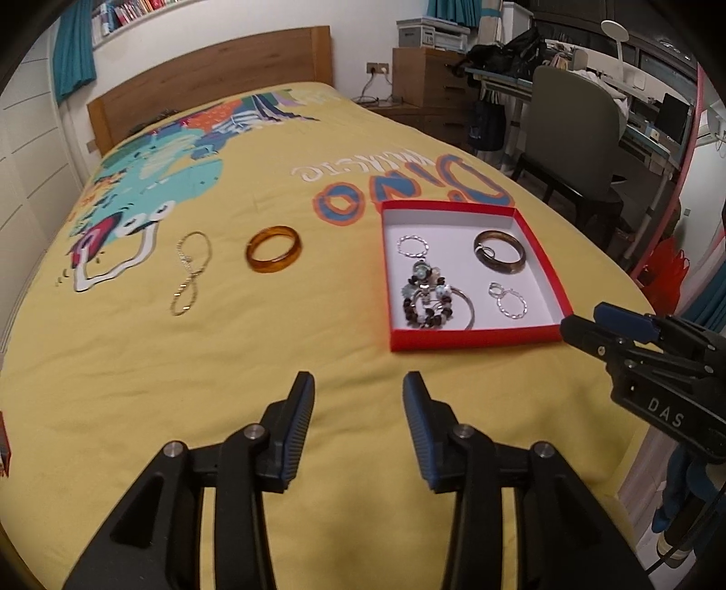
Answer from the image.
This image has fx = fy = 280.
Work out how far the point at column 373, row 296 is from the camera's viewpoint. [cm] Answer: Roughly 29.5 centimetres.
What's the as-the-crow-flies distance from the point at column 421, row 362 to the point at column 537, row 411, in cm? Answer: Roughly 12.1 centimetres.
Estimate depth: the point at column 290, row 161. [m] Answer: Roughly 0.547 metres.
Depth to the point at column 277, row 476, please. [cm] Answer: Roughly 6.4 centimetres.
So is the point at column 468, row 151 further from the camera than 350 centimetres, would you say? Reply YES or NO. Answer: NO.
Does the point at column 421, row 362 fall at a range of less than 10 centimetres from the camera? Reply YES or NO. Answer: NO.
